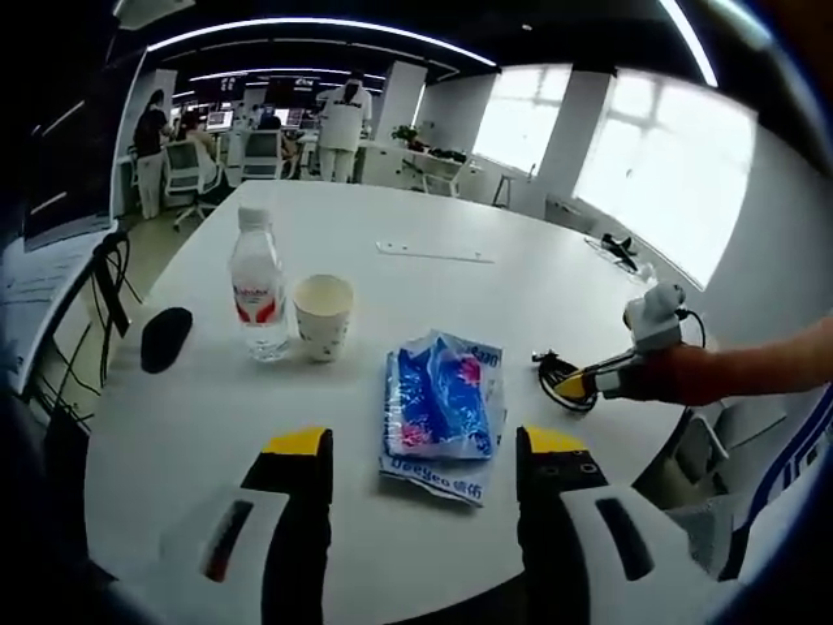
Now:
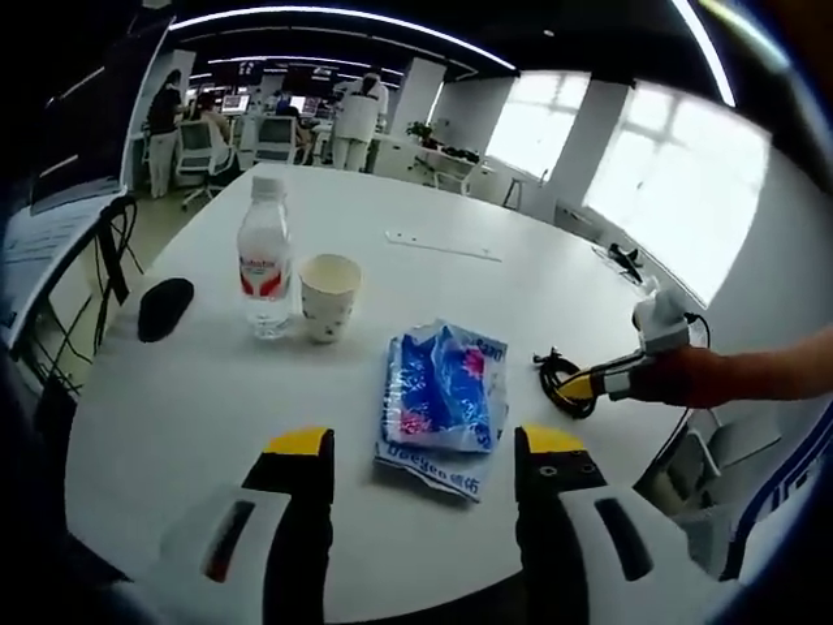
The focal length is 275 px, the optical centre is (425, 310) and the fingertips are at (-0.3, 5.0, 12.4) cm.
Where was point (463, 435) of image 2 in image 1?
[463, 443]
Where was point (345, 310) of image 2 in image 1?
[340, 330]
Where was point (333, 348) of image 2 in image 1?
[331, 366]
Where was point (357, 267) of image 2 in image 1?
[348, 286]
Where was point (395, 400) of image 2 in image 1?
[395, 414]
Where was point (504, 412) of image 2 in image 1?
[502, 417]
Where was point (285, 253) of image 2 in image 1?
[277, 280]
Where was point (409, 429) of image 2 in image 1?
[410, 441]
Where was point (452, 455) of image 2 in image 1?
[453, 462]
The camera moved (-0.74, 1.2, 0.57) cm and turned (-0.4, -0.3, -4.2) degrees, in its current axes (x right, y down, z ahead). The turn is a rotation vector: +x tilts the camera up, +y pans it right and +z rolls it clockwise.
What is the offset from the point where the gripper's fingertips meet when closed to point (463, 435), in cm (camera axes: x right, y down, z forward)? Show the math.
In image 1: (463, 443)
Lens distortion: small
Without the rotation = (463, 443) rotated by (0.4, 0.3, 4.2) degrees = (455, 443)
Parallax in x = 455 - 463 = -8 px, too small to triangulate
Estimated depth ≈ 21.4 cm
Right of the camera ≈ 3.2 cm
Down from the camera ≈ 10.5 cm
Offset = (right, down, depth) - fingertips = (3.2, 10.5, 21.4) - (-0.3, 5.0, 12.4) = (3.5, 5.5, 9.0) cm
Would closing now pinch that exact spot? no
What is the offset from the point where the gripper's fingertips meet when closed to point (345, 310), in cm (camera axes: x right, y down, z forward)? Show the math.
In image 1: (340, 330)
Lens distortion: small
Without the rotation = (340, 330) rotated by (0.4, 0.3, 4.2) degrees = (340, 322)
Parallax in y = 322 - 310 = 12 px
Pixels from centre = 322 - 310 = 12 px
Depth = (focal length · move down - pixels from centre · move ahead) / parallax = (275 · 1.2 - 12 · 0.57) / 12 = (330 - 6.84) / 12 = 323.16 / 12 = 26.9 cm
Right of the camera ≈ -8.1 cm
Down from the camera ≈ 0.0 cm
Offset = (right, down, depth) - fingertips = (-8.1, 0.0, 26.9) - (-0.3, 5.0, 12.4) = (-7.8, -5.0, 14.5) cm
Would closing now pinch that exact spot? no
